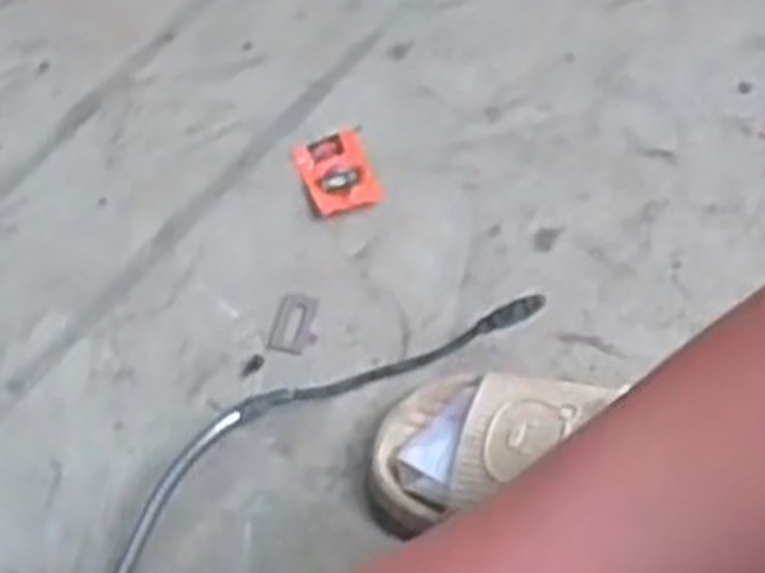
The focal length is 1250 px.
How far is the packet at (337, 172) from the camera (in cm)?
95.5
